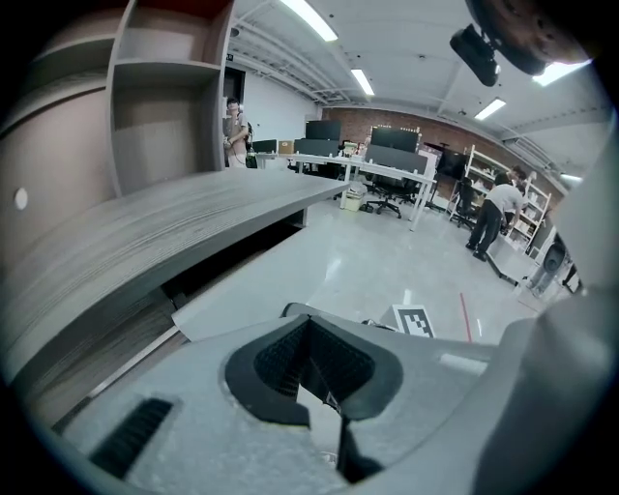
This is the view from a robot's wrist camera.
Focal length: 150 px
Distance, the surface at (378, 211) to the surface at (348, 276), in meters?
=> 1.704 meters.
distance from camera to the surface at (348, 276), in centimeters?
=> 110.5 centimeters.
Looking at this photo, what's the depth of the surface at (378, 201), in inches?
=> 98.0 inches.
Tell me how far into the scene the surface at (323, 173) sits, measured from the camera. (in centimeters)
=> 263.1 centimeters.
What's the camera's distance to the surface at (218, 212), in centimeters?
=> 10.3 centimeters.
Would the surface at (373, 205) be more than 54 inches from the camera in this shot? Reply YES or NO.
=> YES.
